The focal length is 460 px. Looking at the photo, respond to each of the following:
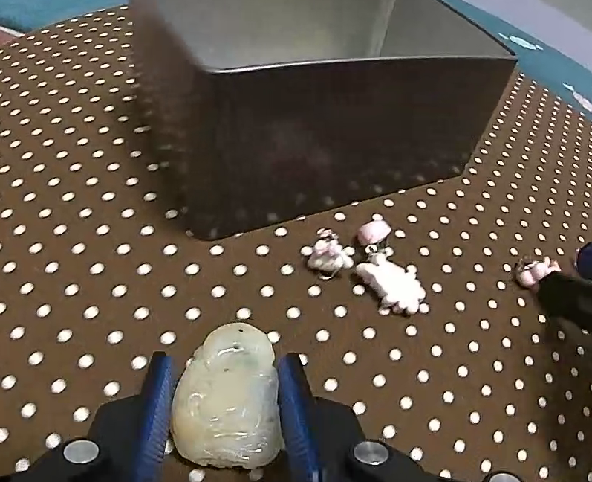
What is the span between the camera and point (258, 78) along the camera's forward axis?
0.384 feet

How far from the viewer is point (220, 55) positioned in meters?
0.21

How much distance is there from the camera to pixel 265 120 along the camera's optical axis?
130 millimetres

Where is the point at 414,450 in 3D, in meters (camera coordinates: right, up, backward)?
(0.038, -0.063, -0.126)

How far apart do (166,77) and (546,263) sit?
17.8 cm

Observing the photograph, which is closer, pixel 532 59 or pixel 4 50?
pixel 4 50

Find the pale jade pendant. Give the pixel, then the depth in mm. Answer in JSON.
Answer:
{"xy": [229, 413], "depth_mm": 113}

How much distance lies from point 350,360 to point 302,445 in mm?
61

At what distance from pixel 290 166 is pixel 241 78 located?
1.69 inches

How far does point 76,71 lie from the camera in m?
0.22

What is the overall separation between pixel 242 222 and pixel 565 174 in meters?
0.21

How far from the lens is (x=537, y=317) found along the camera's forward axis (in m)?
0.17

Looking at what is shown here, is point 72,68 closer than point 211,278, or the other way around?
point 211,278

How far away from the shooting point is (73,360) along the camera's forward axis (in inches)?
4.81

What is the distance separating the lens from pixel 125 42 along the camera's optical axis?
0.804 ft

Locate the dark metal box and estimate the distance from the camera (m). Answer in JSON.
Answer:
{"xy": [321, 130], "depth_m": 0.146}

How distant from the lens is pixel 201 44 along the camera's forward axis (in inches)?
7.80

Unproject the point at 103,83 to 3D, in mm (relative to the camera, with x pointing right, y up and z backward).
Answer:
(-99, 84, -215)

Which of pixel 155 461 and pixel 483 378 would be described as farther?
pixel 483 378
